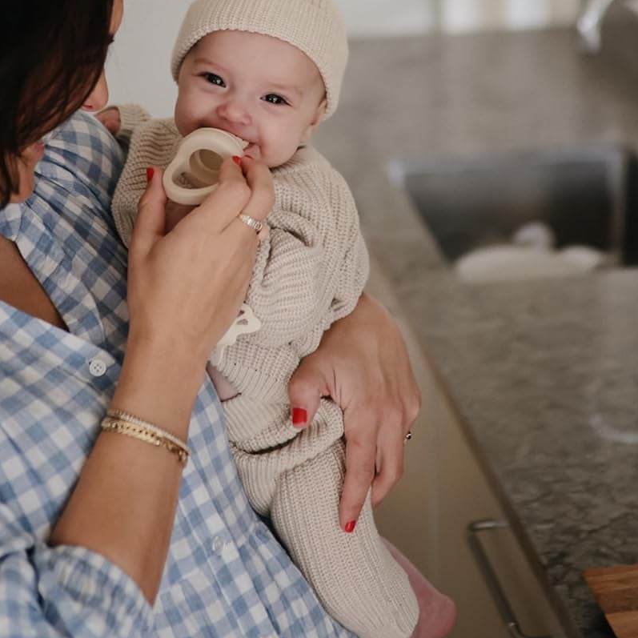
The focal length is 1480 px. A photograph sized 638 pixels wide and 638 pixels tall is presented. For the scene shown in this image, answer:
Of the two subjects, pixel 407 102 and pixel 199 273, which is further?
pixel 407 102

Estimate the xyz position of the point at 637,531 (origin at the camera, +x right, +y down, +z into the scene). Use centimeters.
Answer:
(32, 21, 147)

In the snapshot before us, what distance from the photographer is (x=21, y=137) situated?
102 centimetres

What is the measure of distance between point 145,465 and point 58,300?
0.20 m

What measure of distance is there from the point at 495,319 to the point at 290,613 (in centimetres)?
86

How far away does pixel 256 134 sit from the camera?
135 cm

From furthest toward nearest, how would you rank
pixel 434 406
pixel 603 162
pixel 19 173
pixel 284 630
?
pixel 603 162 → pixel 434 406 → pixel 284 630 → pixel 19 173

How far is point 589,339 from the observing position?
1.97m

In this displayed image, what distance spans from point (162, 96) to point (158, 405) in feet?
10.8

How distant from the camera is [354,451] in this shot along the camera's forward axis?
1347 mm

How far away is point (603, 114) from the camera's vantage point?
278 centimetres

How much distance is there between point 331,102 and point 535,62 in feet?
5.92

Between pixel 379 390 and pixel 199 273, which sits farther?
pixel 379 390

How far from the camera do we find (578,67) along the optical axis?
309cm

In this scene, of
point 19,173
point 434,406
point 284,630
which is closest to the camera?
point 19,173

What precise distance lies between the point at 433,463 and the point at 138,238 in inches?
37.0

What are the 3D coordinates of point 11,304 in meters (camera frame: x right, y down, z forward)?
(-0.24, -0.01, 1.15)

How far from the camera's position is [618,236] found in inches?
107

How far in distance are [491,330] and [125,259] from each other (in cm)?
82

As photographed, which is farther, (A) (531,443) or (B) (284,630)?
(A) (531,443)

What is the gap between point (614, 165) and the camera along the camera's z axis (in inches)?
104

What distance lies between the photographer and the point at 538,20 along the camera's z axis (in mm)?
4552

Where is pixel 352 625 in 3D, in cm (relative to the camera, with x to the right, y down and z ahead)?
(3, 27, 132)
